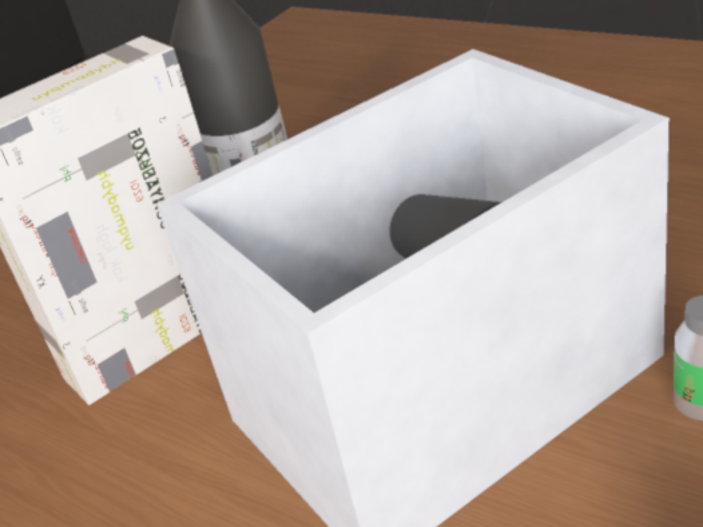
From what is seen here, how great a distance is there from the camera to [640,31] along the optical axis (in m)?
1.794

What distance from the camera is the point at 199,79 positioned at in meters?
0.827

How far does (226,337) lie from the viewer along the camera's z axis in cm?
66.3

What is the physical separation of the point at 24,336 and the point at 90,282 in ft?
0.624

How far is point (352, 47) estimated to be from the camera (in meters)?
1.363

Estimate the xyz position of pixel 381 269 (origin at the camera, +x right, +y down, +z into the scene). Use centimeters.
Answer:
(2.6, 0.5, 79.1)

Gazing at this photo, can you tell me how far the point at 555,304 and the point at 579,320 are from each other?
0.119 feet

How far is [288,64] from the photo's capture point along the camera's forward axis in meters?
1.353

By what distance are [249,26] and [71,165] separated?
0.216 meters

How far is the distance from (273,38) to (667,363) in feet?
2.996

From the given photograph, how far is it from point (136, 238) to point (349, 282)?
0.188 m

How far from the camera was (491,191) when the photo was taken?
82.3cm

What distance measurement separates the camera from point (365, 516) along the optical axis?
605 millimetres

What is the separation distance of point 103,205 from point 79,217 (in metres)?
0.022

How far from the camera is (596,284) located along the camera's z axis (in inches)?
25.67

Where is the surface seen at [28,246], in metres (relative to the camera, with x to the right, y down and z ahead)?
(-0.256, -0.013, 0.729)

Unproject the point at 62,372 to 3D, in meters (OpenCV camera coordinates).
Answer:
(-0.266, 0.100, 0.849)

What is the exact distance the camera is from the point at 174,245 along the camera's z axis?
2.175 feet
